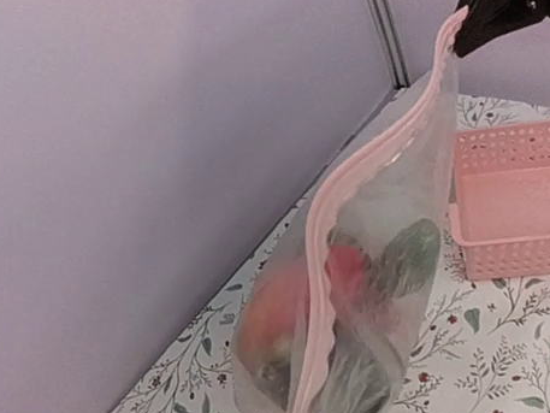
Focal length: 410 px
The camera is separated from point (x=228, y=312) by 0.577 m.
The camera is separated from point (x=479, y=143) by 0.532 m.
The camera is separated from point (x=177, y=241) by 0.561 m.
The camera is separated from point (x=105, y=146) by 0.460 m.
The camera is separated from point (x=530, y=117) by 0.611 m.
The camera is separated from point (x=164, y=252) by 0.549 m.
